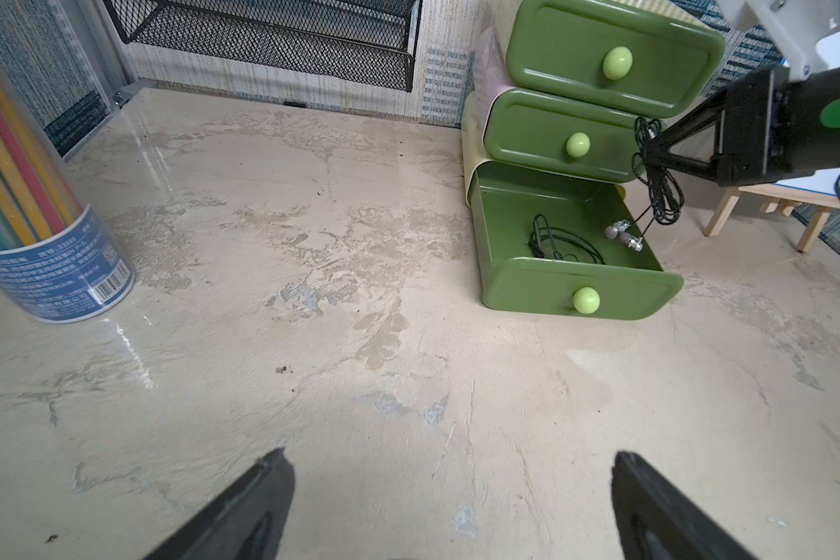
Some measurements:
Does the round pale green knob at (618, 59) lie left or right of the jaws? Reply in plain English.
Pretty sure it's right.
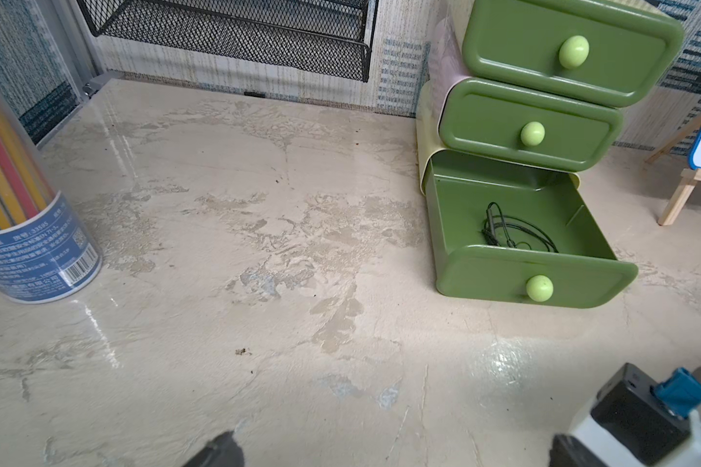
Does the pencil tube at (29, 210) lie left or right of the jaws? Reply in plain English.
Pretty sure it's left.
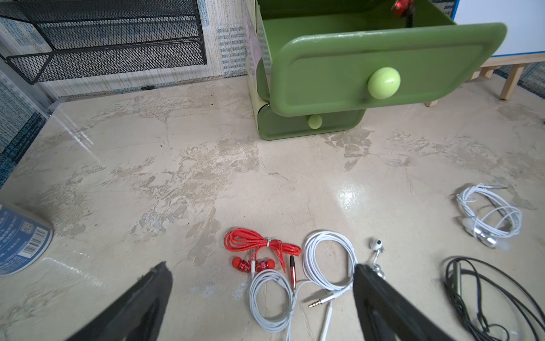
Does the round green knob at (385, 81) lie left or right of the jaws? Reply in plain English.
Pretty sure it's right.
